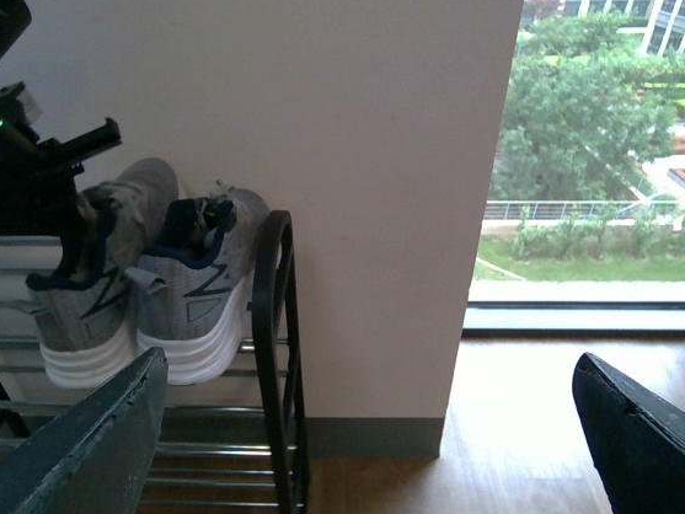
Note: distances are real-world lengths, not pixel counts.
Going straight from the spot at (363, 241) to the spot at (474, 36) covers 257 mm.
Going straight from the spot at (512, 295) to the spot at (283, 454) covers 865 mm.
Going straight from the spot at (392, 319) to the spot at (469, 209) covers 190 mm.
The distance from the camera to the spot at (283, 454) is 502 mm.
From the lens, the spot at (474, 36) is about 473 mm away.
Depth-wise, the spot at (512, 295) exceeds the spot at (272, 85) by 719 mm.
